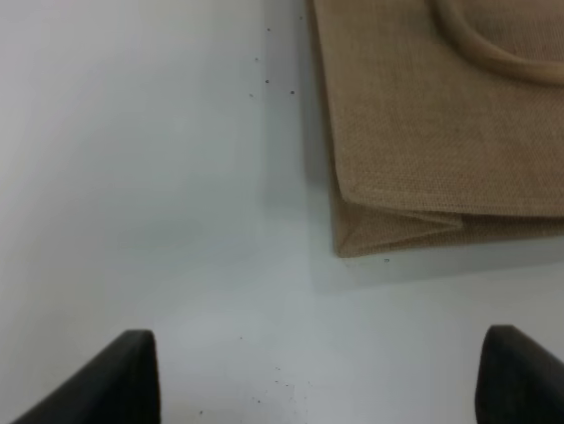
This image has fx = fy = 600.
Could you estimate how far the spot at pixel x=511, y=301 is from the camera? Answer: I'd say 280 mm.
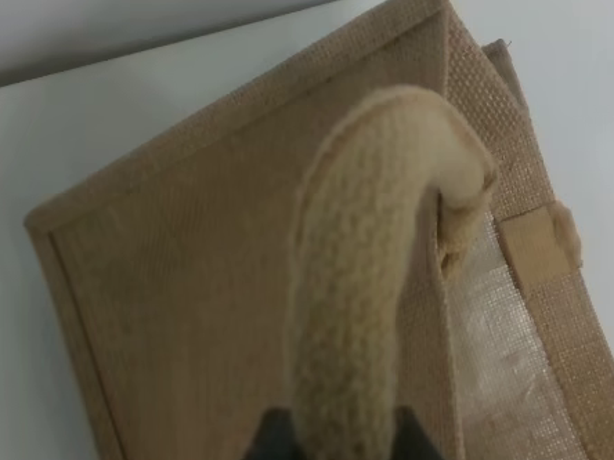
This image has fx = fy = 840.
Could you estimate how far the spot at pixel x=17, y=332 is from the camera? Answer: I'd say 386 mm.
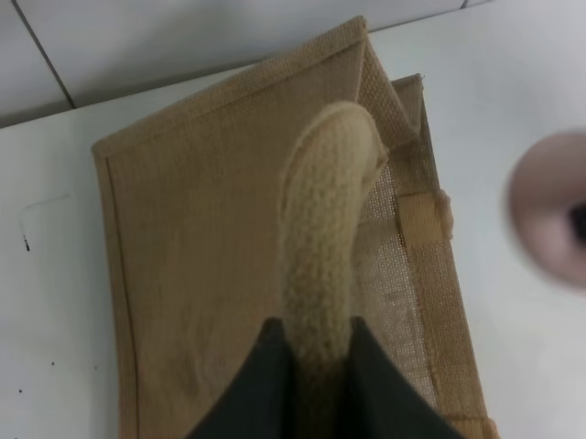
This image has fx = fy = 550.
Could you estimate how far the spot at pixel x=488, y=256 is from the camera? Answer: I'd say 391 mm.
